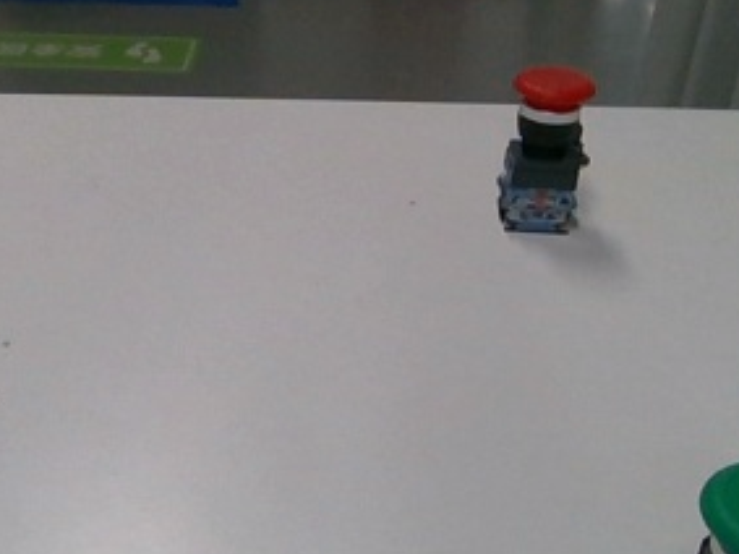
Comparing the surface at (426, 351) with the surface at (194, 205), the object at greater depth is the surface at (194, 205).
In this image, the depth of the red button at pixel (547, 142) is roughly 50.3 cm.
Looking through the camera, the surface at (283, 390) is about 40.4 cm away.
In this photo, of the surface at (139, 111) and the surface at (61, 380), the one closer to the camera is the surface at (61, 380).
